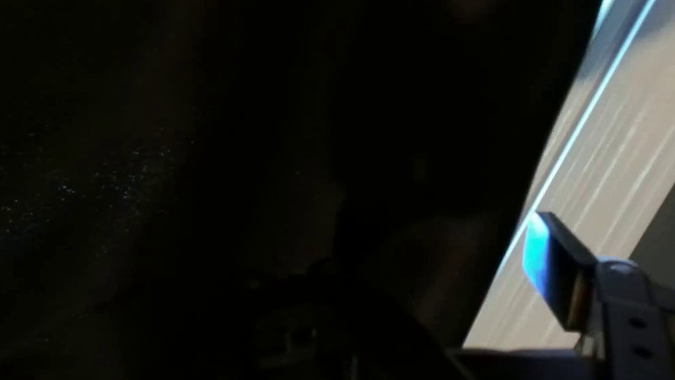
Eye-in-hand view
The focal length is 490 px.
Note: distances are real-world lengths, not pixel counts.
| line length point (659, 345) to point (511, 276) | 16.1 cm |
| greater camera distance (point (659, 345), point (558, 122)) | point (558, 122) |
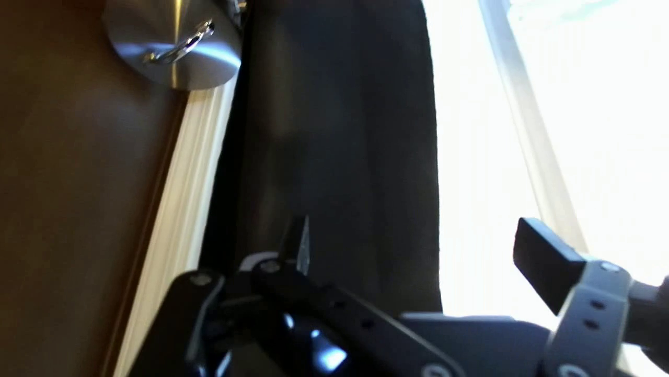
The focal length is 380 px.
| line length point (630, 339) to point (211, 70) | 58.9 cm |
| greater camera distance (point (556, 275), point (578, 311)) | point (556, 275) |
